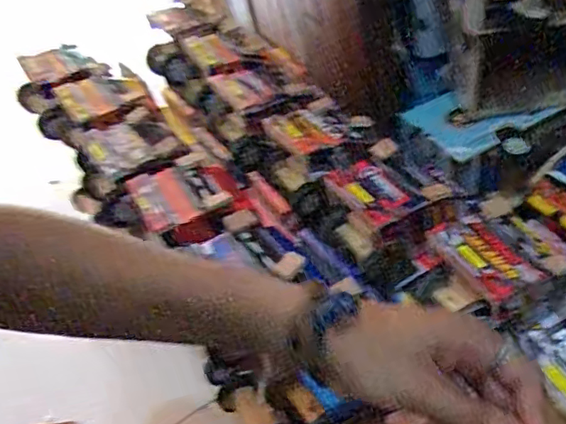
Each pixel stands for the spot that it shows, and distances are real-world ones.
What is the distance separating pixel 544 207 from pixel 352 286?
235 millimetres

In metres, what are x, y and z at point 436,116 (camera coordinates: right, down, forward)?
(0.217, -0.132, 0.786)

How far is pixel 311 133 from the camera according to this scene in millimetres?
678

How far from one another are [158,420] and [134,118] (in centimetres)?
39.3

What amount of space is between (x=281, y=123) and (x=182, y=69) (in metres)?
0.284

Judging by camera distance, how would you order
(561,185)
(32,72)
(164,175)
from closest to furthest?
(561,185), (164,175), (32,72)

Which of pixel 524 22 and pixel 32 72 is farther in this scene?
pixel 32 72

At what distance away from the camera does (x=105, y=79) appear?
0.845 m

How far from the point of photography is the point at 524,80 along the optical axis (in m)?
0.724

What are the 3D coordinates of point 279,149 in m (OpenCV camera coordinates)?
(0.003, -0.072, 0.709)

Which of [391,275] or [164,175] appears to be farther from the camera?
[164,175]

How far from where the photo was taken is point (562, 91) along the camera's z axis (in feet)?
2.366

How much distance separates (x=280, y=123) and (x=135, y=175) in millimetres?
168

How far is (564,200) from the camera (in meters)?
0.587

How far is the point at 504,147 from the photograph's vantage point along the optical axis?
718 mm

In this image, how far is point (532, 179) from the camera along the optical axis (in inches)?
24.49

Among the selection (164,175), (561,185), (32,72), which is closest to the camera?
(561,185)

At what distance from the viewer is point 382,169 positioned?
607mm

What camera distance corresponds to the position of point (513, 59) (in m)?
0.703

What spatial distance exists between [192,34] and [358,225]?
433 millimetres

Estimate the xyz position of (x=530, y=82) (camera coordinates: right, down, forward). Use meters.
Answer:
(0.328, -0.173, 0.724)

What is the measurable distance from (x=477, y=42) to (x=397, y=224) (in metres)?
0.280
